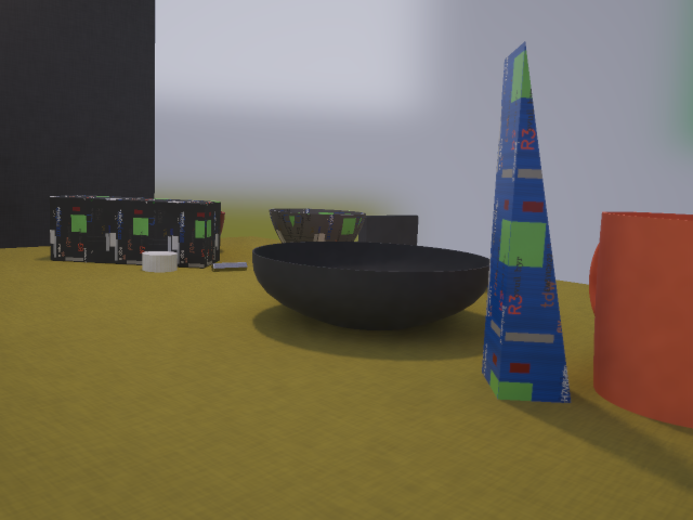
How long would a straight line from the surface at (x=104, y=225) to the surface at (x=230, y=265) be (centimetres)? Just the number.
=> 14.6
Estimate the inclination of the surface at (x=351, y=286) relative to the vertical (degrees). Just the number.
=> 9
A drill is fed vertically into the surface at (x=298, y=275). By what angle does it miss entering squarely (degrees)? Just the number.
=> 84
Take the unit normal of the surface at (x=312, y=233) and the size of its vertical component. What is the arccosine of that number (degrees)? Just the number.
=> 65
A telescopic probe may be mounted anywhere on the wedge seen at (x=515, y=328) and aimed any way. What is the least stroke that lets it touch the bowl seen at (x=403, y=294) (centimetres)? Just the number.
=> 5.0
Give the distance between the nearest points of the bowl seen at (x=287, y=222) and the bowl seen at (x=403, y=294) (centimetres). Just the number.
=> 21.5
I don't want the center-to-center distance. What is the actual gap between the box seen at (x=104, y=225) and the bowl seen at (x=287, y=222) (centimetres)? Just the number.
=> 7.5
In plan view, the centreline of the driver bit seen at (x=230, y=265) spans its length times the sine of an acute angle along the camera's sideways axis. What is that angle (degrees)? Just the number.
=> 58
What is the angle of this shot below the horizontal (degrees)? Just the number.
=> 7
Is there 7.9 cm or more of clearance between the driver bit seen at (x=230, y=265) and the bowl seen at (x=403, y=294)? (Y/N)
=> Y
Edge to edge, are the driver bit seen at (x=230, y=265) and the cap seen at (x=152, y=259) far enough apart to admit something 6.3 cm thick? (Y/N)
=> N
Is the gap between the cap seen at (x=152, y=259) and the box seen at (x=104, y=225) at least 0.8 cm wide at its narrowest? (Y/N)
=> N
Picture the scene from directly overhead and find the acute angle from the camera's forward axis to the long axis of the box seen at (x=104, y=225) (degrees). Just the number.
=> 87
